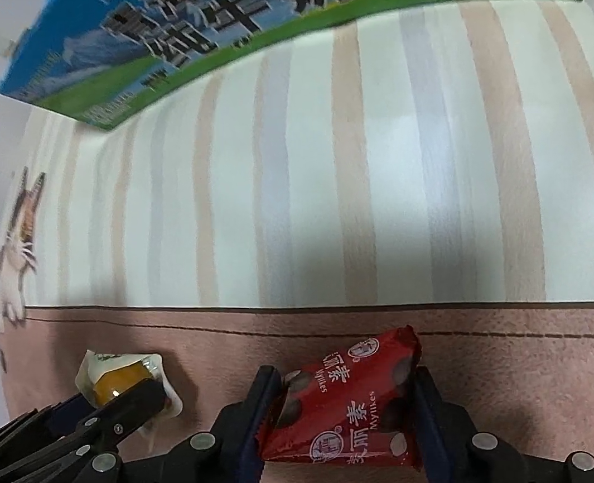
From the camera, how far is the red snack packet at [351, 410] (meters)? Round it. Return JSON.

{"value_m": 0.10}

How much distance separates the camera from the spot at pixel [575, 238] (meters)? Round it. Return JSON.

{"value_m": 0.11}

dist the red snack packet at [351, 410] to the spot at pixel [162, 320] (meters)? Round it. Return JSON.

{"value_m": 0.16}

Guess how far the spot at pixel [575, 76] is from the lens. I need it in meters. Round it. Return JSON.

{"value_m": 0.11}

Depth to the spot at pixel [162, 320], please. I need it in meters. Round it. Return JSON.

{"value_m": 0.21}

How much further from the lens than the spot at pixel [324, 122] is the spot at pixel [63, 333] (meters)? Round it. Return JSON.

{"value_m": 0.11}

